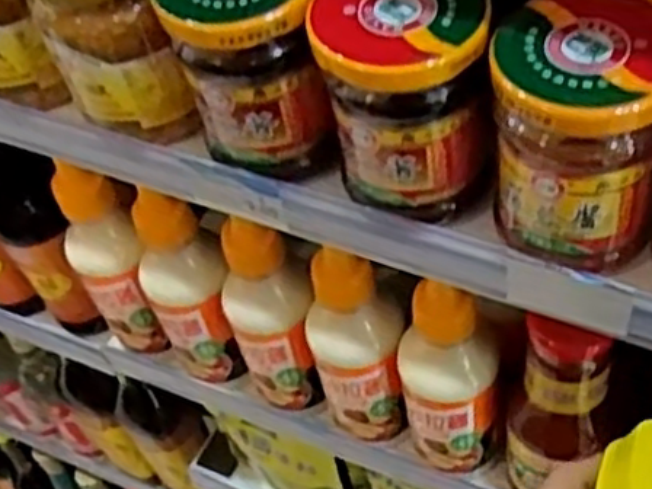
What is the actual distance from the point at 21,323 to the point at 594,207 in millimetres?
531

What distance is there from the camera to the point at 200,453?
32.45 inches

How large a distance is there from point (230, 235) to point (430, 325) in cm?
11.5

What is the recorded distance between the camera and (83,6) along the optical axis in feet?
1.280

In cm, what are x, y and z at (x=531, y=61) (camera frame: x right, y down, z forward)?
(6.8, -6.0, 30.4)

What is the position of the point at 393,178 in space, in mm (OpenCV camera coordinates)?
(26, -26, 359)

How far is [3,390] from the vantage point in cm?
93.9

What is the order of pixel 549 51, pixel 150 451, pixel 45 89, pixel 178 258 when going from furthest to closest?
pixel 150 451 → pixel 178 258 → pixel 45 89 → pixel 549 51

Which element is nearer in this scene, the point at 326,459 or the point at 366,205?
the point at 366,205

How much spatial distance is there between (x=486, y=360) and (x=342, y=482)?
0.820 ft

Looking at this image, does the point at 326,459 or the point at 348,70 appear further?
the point at 326,459

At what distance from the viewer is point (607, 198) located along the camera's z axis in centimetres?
31.8

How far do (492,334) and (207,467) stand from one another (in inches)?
16.14

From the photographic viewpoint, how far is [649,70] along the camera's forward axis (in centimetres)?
29.3

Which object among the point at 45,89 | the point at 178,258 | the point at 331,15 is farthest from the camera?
the point at 178,258

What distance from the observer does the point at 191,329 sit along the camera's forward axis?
1.832 feet

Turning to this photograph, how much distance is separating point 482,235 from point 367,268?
0.103 meters

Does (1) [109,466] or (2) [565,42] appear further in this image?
(1) [109,466]

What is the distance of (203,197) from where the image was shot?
0.427 metres

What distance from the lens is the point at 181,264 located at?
53.3cm

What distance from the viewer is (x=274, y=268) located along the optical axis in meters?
0.499

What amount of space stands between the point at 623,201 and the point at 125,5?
8.42 inches

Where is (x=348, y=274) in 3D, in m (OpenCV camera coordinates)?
(0.011, 0.015, 0.468)
